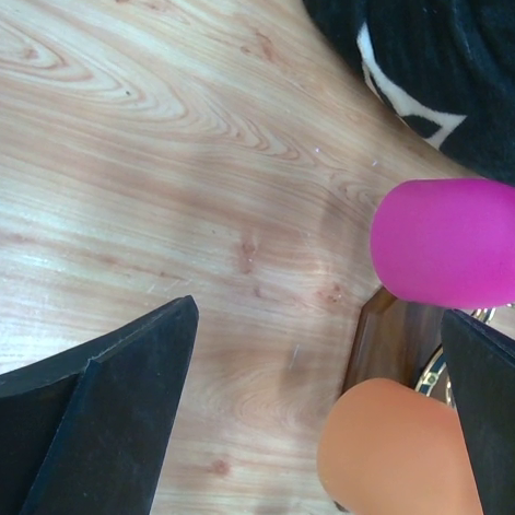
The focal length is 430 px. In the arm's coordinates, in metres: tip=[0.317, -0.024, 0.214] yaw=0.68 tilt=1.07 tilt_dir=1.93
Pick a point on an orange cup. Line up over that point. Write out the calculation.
Orange cup: at (393, 461)
Going straight down, the gripper lands at: (188, 307)
Error right in the image ≈ 0.073 m
Error up in the image ≈ -0.076 m
Image right, in the arm's axes = (cos(yaw), sin(yaw)) = (cos(0.68), sin(0.68)) = (0.778, 0.629)
Image up, in the arm's axes = (-sin(yaw), cos(yaw)) = (-0.629, 0.778)
Move = error right * image right + error up * image up = 0.073 * (0.778, 0.629) + (-0.076) * (-0.629, 0.778) = (0.105, -0.013) m
Target = tip + move = (0.317, -0.024) + (0.105, -0.013) = (0.422, -0.037) m
Distance to move = sqrt(0.105^2 + (-0.013)^2) = 0.106 m
Lined up before the move (within 0.02 m)? 0.106 >= 0.02, so no
